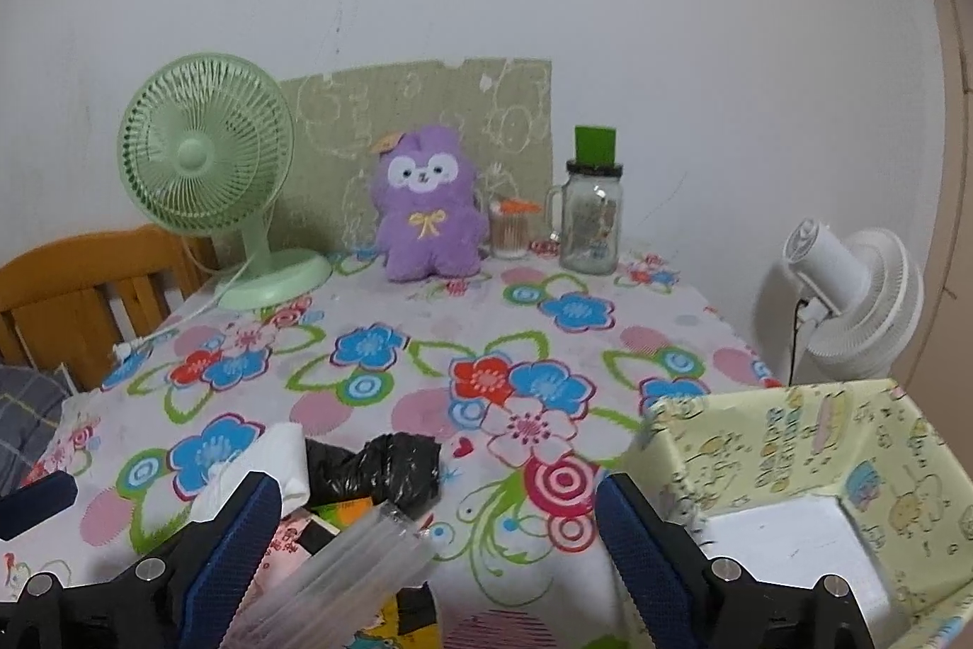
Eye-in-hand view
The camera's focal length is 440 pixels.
Query: Rotating the image by a half turn, which half holds the green desk fan, left or right?
Result: right
Query: Suppose the image is rotated so its right edge becomes the top edge. Would the green desk fan be below or above the purple plush toy?
Result: below
Query: If the green lid were nudged slightly to the left from the camera's view, would the green lid and the purple plush toy end up further apart or closer together?
Result: closer together
